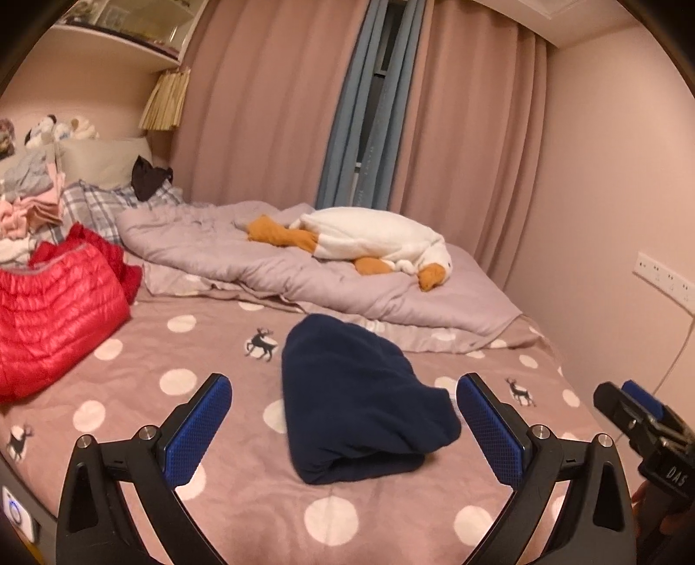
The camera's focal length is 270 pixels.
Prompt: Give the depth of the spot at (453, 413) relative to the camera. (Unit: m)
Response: 0.323m.

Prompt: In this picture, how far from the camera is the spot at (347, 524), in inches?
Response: 9.4in.

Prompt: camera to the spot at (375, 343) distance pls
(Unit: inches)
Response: 17.1in.

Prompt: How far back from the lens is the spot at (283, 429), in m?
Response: 0.361m.

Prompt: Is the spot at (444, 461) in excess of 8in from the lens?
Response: Yes.

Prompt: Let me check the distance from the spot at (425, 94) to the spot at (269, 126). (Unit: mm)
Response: 886mm.

